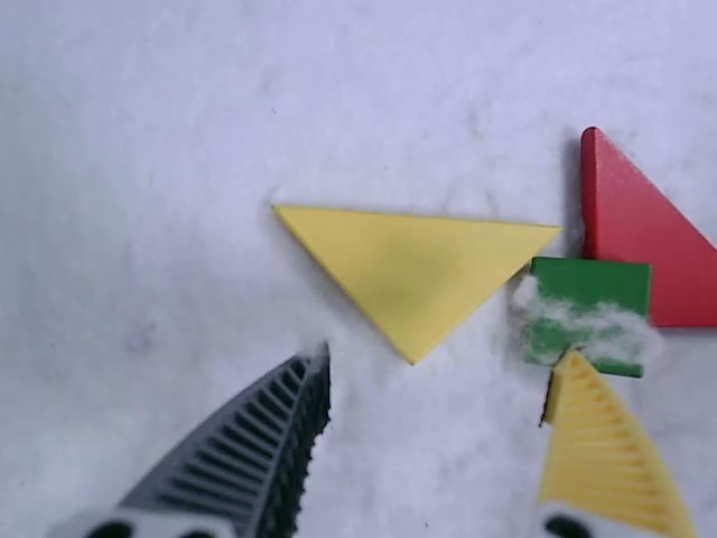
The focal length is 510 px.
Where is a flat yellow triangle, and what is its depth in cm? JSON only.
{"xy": [416, 269], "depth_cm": 14.8}
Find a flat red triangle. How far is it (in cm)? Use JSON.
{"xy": [639, 247], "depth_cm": 15.6}
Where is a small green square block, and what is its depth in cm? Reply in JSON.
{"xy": [588, 308], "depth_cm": 14.8}
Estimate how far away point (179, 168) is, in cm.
15.1
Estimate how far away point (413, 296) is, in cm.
14.7
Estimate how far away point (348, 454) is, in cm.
15.6
